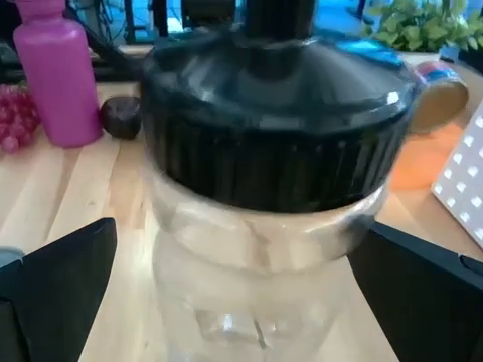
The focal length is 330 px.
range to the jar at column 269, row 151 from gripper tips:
5.8 cm
